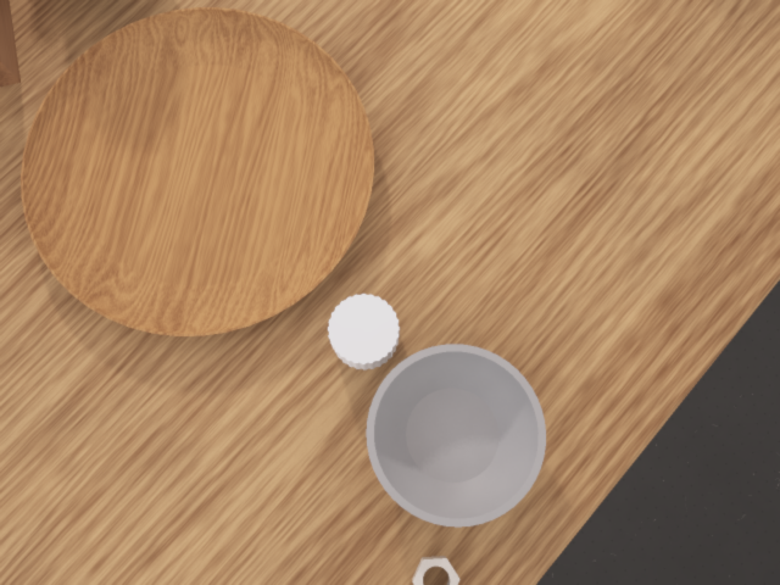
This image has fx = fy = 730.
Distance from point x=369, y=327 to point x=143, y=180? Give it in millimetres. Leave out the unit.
151

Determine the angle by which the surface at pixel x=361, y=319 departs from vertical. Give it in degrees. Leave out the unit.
90

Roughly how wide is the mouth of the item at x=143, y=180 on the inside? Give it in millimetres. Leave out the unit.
184

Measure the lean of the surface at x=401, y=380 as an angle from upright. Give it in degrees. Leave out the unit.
31

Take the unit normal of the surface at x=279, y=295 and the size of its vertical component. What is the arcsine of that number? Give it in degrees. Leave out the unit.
68

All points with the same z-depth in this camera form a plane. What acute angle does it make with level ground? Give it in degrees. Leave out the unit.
13

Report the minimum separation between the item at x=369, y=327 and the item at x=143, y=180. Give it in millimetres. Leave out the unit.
16

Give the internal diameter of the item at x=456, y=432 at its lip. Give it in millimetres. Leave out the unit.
77

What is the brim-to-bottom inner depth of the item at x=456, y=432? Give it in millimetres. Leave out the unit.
21

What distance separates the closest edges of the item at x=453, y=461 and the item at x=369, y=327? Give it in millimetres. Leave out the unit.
8

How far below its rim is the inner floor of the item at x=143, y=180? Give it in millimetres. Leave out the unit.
12

